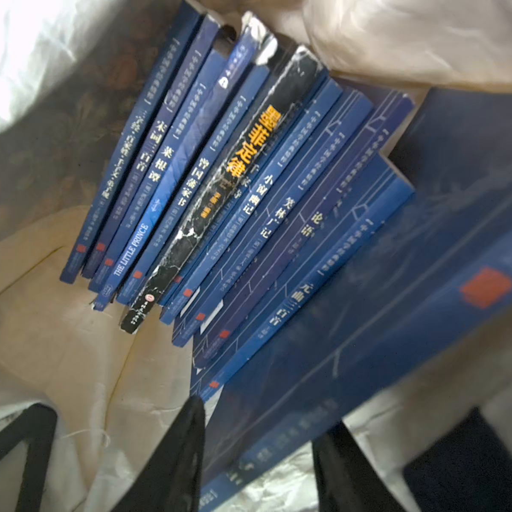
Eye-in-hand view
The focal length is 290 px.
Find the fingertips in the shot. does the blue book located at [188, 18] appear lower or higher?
higher
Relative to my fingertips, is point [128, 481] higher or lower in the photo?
lower
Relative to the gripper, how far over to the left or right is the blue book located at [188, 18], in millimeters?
left: 32
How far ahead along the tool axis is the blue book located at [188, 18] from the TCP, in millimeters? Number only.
95
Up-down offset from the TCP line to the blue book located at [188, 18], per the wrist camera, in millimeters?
up: 117
